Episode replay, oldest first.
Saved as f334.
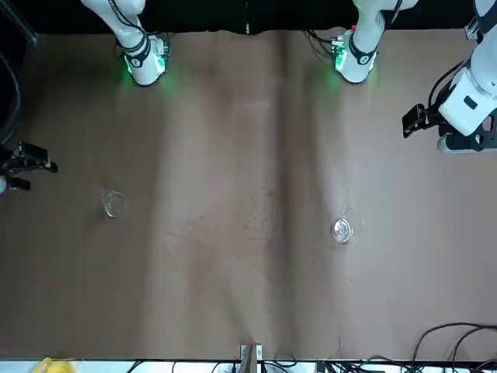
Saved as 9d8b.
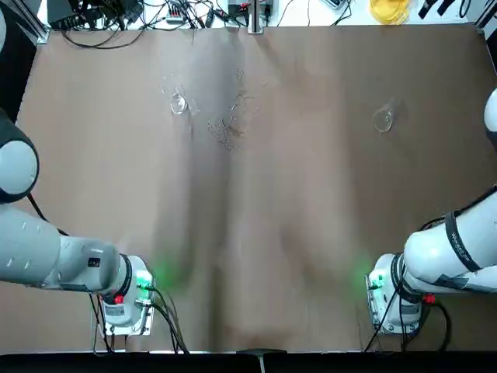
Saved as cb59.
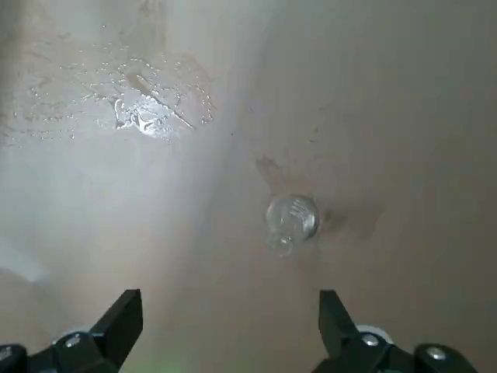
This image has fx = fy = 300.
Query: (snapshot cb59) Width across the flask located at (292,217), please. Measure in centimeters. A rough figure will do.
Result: 9 centimeters
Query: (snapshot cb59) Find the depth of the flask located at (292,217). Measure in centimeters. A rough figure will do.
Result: 55 centimeters
